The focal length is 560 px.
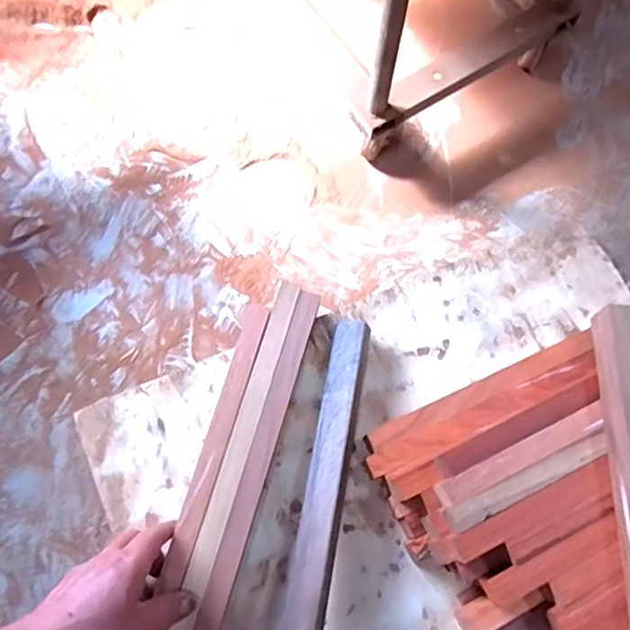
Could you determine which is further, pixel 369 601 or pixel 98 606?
pixel 369 601

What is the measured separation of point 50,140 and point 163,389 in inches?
47.29

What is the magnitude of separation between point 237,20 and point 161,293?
843 mm

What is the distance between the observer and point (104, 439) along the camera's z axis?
0.518 metres

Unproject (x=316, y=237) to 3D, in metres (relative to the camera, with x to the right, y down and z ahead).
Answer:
(0.003, -0.190, 1.441)

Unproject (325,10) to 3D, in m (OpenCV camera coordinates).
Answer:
(0.027, -0.816, 1.619)

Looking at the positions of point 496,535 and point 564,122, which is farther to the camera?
point 564,122

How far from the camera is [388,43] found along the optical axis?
115.5 centimetres

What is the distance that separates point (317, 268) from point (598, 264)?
2.802 feet

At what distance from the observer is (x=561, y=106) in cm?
160.0

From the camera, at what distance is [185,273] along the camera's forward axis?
54.87 inches

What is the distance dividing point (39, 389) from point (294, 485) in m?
0.968

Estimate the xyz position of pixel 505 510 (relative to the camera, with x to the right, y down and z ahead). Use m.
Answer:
(0.149, 0.153, 0.427)

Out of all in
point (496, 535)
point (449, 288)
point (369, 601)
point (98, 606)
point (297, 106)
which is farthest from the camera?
point (297, 106)

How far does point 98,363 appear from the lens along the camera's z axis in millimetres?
1298

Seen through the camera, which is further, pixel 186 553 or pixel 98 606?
pixel 186 553

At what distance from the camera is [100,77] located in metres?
1.583

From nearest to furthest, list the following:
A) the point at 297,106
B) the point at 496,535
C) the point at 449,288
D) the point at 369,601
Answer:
the point at 496,535 → the point at 369,601 → the point at 449,288 → the point at 297,106

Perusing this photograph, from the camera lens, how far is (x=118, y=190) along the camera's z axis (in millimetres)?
1465

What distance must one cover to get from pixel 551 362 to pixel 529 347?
0.121 ft

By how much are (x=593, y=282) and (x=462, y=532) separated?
32.8 centimetres

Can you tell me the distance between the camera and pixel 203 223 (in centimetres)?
144.4

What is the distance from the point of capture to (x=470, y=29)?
1.690 m
